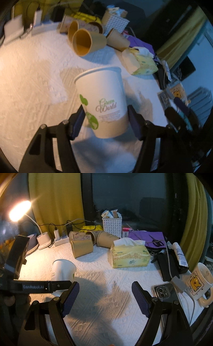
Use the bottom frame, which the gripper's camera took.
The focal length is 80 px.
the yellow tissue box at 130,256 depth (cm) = 23
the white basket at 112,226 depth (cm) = 39
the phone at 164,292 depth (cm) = 16
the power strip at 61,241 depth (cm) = 42
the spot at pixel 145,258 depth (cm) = 23
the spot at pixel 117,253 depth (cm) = 24
